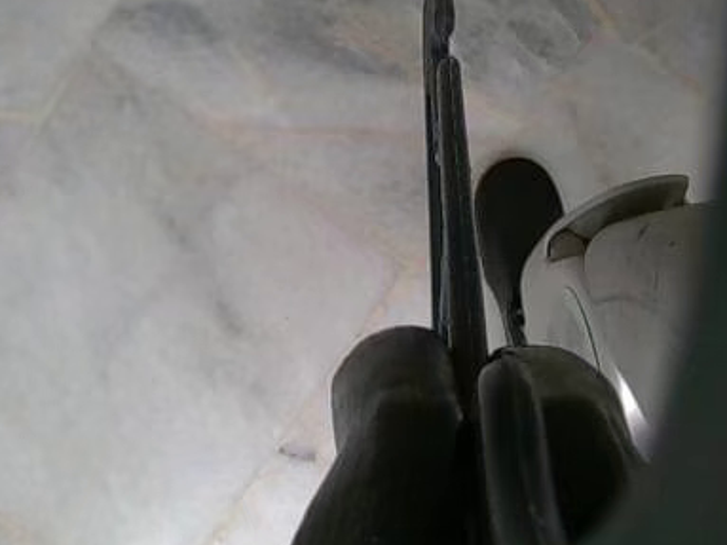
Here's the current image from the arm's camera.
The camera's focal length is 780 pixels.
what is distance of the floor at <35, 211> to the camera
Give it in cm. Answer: 65.1 cm
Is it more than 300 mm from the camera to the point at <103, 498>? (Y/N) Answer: Y
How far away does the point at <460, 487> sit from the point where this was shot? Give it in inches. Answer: 2.8 in
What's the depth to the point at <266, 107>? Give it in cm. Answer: 62.1 cm
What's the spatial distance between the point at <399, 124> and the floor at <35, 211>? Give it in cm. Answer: 30.9 cm
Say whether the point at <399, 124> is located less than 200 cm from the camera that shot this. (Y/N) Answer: Y
